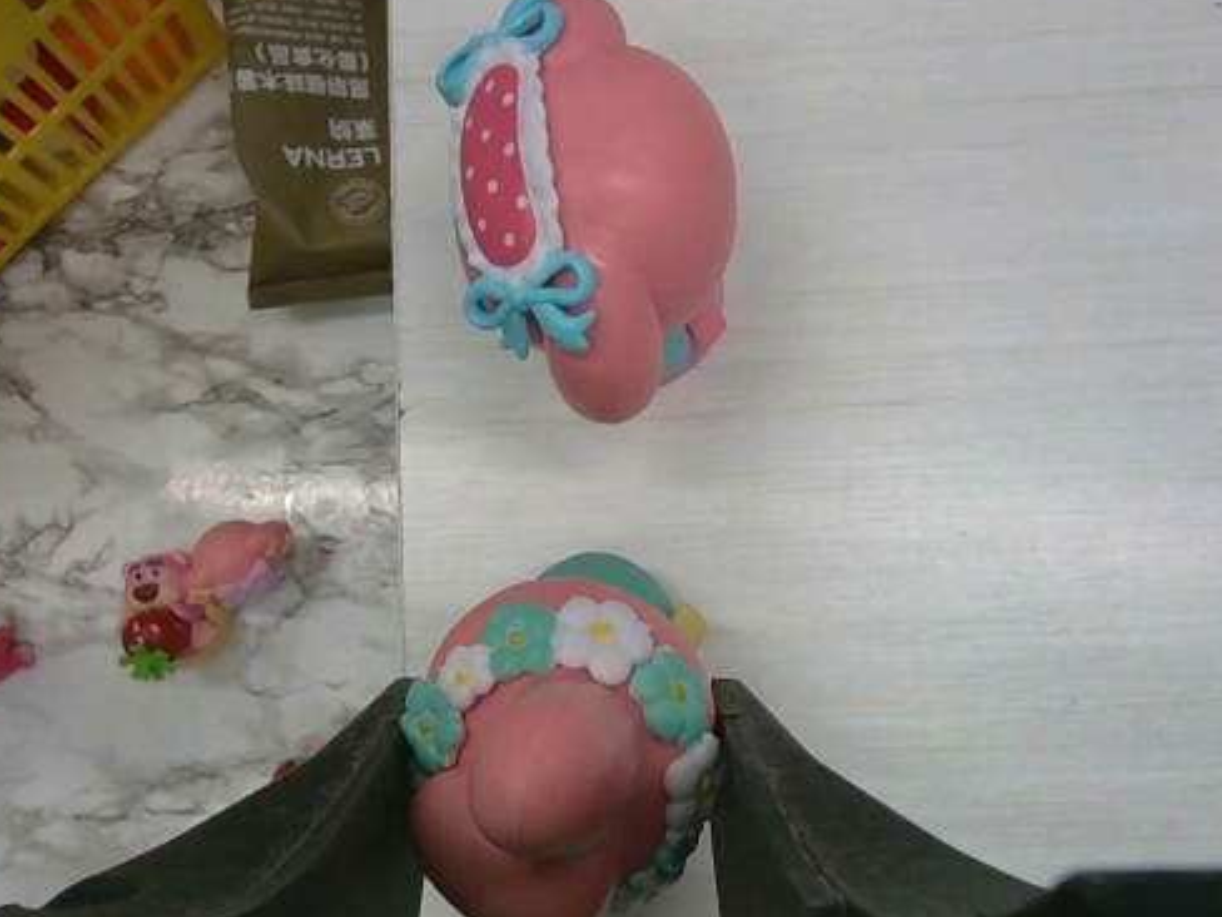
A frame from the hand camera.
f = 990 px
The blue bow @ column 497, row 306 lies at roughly 12.6cm from the camera.
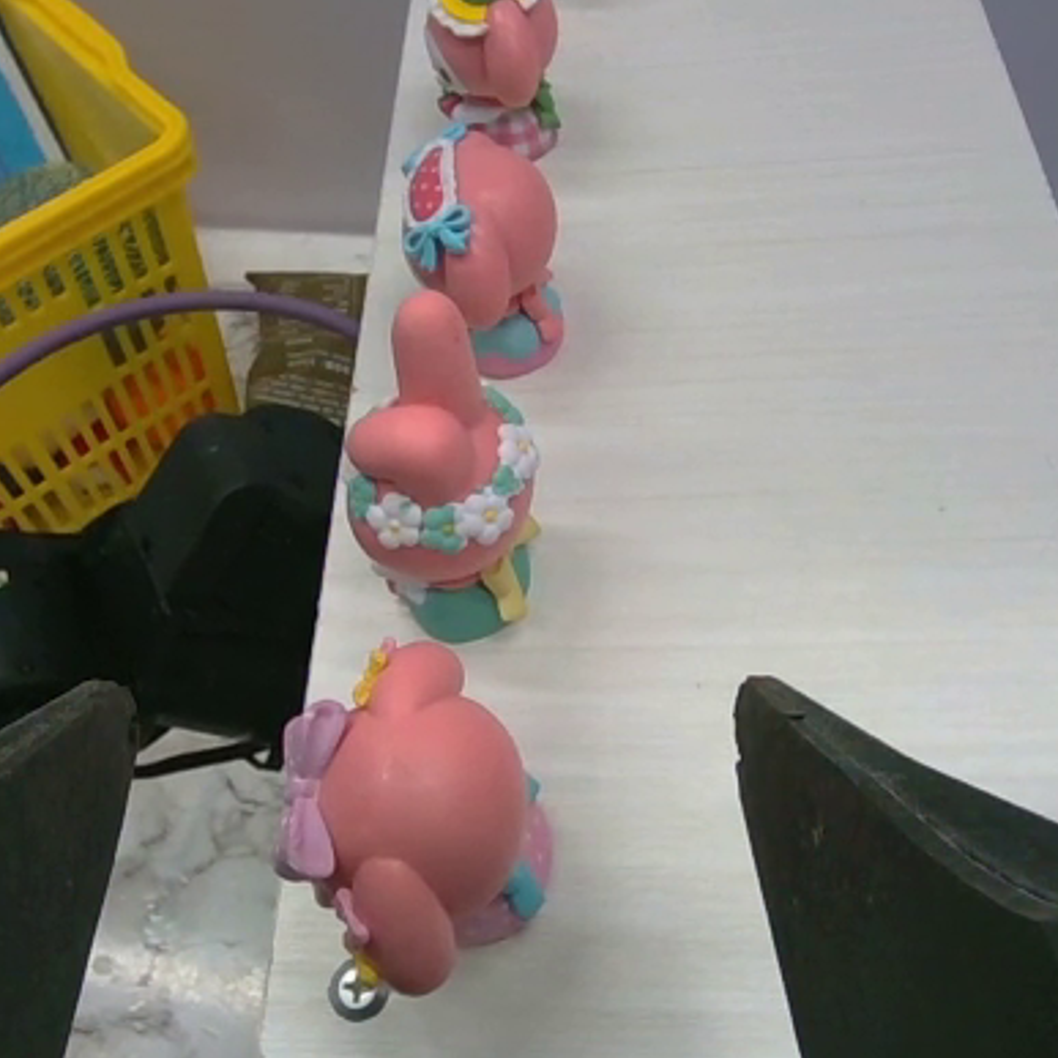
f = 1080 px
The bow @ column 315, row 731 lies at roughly 18.0cm from the camera.
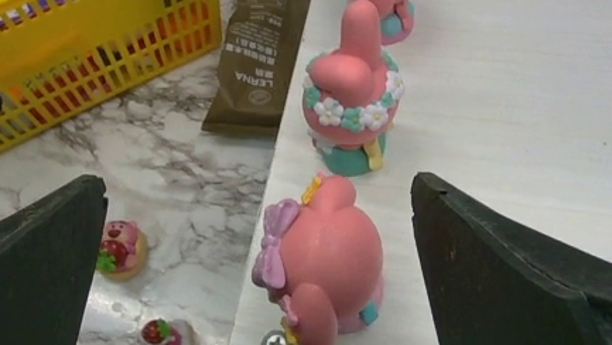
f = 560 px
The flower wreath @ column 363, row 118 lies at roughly 21.4cm from the camera.
